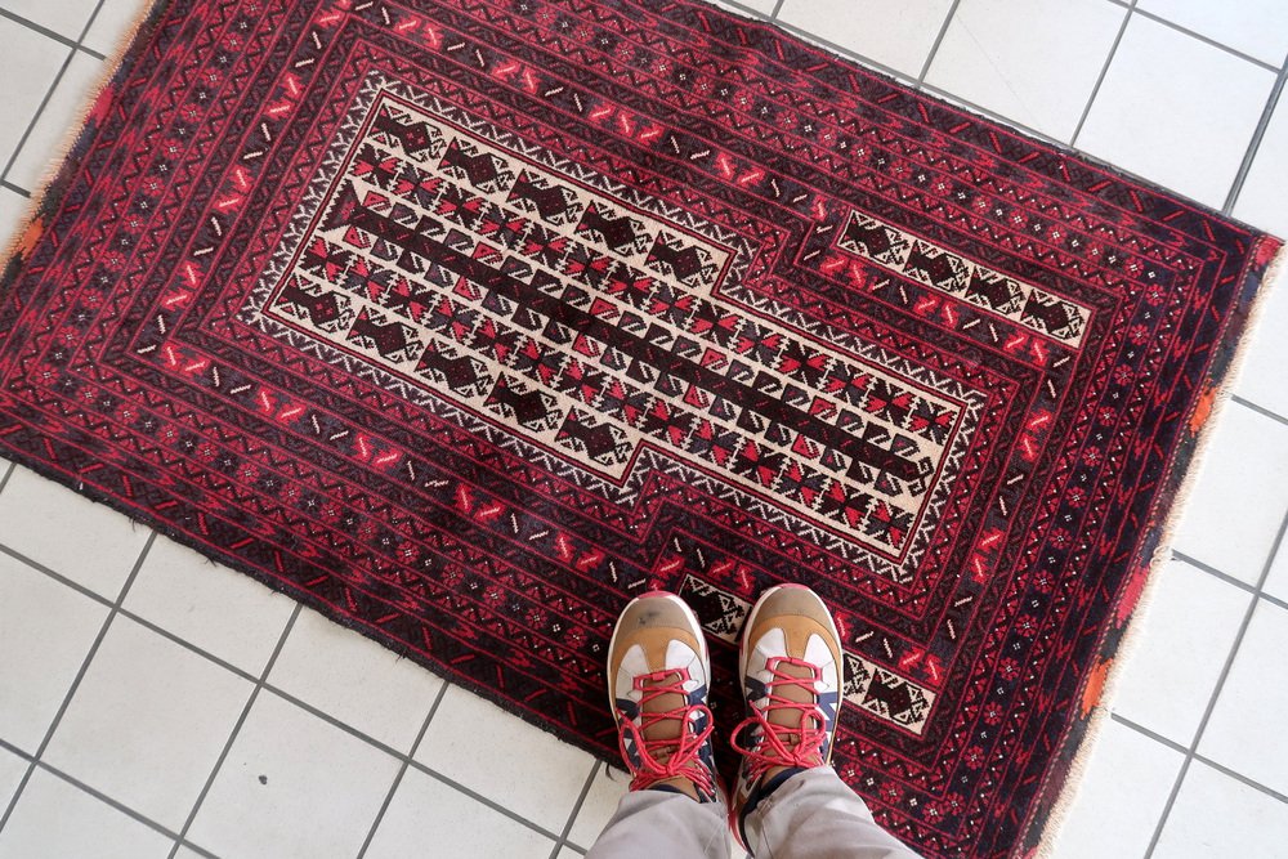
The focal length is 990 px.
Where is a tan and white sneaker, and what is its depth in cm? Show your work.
Location: (786, 693)
Edge pixels: (745, 848), (804, 587)
Size in the image = sqrt((804 - 745)^2 + (848 - 587)^2) = 268 px
Real size: about 27.7 cm
Distance from the camera = focal length * real size / size in the image = 990 * 27.7 / 268 = 102.3 cm
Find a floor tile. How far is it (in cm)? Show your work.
Location: (147, 723)
Edge pixels: (116, 797), (180, 648)
Size in the image = sqrt((180 - 116)^2 + (797 - 648)^2) = 162 px
Real size: about 17.3 cm
Distance from the camera = focal length * real size / size in the image = 990 * 17.3 / 162 = 105.7 cm
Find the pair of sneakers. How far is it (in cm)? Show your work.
Location: (768, 688)
Edge pixels: (613, 714), (840, 678)
Size in the image = sqrt((840 - 613)^2 + (714 - 678)^2) = 230 px
Real size: about 23.8 cm
Distance from the camera = focal length * real size / size in the image = 990 * 23.8 / 230 = 102.4 cm
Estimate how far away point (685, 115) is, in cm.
110.3
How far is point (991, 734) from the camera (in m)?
1.04
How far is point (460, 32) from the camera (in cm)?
110.9
